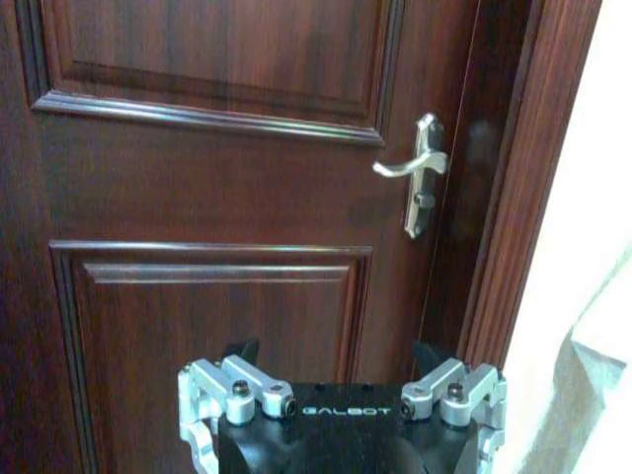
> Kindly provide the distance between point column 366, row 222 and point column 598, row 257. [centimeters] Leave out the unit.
35.5
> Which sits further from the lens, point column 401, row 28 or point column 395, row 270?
point column 395, row 270
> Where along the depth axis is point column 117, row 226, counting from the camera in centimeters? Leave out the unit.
41.8
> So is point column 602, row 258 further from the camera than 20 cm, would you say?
Yes.
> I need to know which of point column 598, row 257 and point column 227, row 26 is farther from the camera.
point column 598, row 257
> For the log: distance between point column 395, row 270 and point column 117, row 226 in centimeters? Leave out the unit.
41.2
